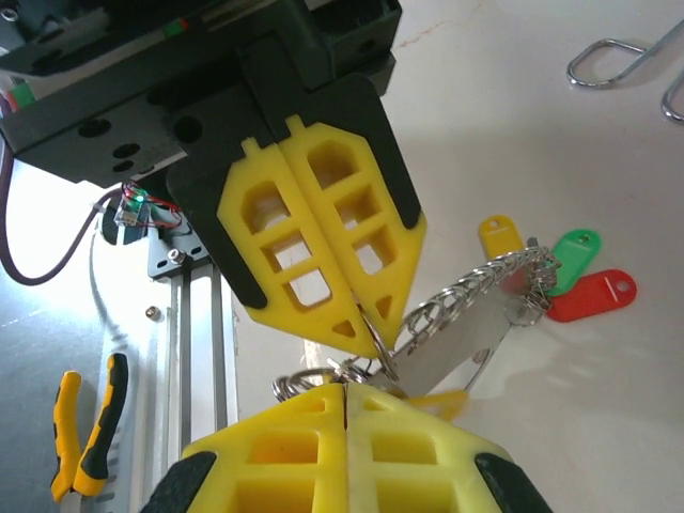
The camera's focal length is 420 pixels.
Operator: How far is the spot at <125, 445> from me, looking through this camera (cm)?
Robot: 30.4 centimetres.
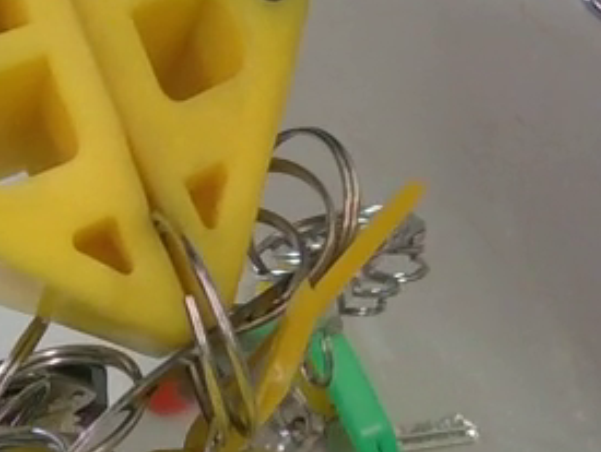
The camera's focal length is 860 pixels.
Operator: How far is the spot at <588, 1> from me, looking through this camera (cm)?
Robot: 33.4 centimetres.
